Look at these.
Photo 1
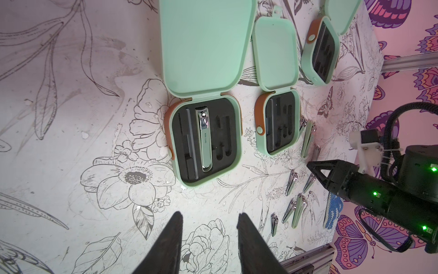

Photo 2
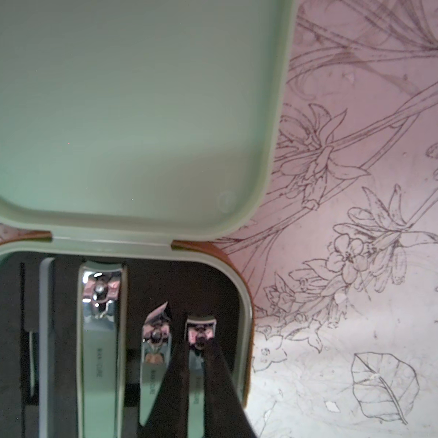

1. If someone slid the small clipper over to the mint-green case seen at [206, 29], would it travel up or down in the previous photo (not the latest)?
Up
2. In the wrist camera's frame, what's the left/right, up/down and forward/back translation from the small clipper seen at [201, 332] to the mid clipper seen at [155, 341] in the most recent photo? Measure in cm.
Left: 1.8 centimetres, down: 0.4 centimetres, forward: 0.1 centimetres
